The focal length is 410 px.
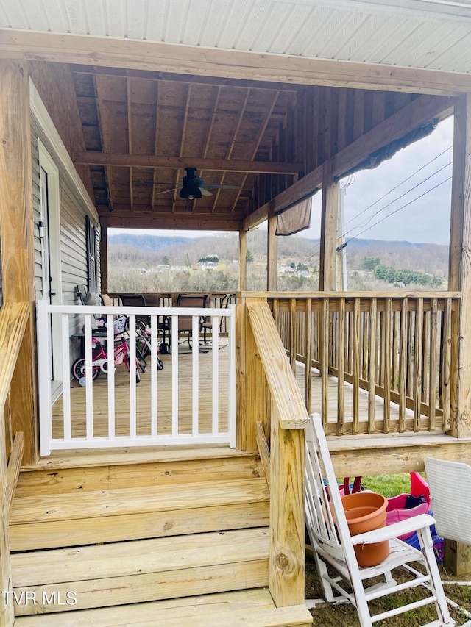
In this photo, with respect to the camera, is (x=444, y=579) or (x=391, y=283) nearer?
(x=444, y=579)

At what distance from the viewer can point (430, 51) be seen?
230 centimetres

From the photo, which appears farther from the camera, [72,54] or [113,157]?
[113,157]

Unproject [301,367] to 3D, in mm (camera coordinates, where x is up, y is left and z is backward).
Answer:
(-752, -922, -5695)

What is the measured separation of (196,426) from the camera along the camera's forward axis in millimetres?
2502

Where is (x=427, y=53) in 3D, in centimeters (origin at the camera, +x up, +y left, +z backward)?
(149, -110, -233)

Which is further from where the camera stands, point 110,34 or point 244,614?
point 110,34

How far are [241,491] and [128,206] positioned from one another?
839cm

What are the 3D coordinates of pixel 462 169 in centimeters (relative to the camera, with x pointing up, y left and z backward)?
(96, -152, -272)

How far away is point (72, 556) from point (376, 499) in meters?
1.94

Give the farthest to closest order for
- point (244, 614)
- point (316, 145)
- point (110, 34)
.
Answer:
point (316, 145) > point (110, 34) > point (244, 614)

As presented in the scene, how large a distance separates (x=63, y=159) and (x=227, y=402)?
10.1 feet

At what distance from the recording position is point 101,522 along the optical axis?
6.73 feet

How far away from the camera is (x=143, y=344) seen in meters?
6.11

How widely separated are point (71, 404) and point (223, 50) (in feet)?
9.27

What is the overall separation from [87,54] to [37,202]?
5.31ft

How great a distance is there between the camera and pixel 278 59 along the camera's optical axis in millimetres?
2408

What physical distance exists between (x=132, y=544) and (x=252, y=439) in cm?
86

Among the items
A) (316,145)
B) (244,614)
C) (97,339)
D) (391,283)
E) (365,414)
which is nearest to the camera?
(244,614)

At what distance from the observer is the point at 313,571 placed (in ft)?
9.64

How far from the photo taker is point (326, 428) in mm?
2646

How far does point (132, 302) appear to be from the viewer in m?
7.21

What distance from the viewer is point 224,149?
7.55 meters
